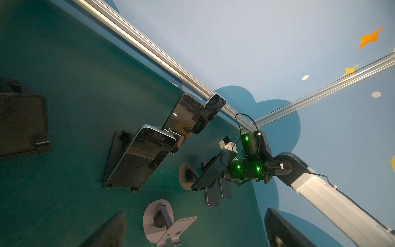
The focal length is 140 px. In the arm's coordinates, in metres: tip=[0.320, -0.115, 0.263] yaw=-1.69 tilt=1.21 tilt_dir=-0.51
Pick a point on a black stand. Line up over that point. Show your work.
Black stand: pixel (115, 154)
Spot straight below the gripper: (91, 229)
Error right in the picture ≈ 0.000 m
Error up in the picture ≈ 0.130 m
Picture right, in the arm's axes = (cos(yaw), sin(yaw)) = (cos(-1.69), sin(-1.69)) = (-0.119, -0.993)
Picture up, in the arm's axes = (-sin(yaw), cos(yaw)) = (0.993, -0.119)
Move = error right × picture right + error up × picture up = 0.000 × (-0.119, -0.993) + 0.130 × (0.993, -0.119) = (0.129, -0.015) m
Target = tip + move = (0.320, -0.115) + (0.129, -0.015) = (0.449, -0.130) m
Distance to move = √(0.129² + (-0.015)²) = 0.130 m
Lined up already (within 0.02 m)? 0.130 ≥ 0.02, so no
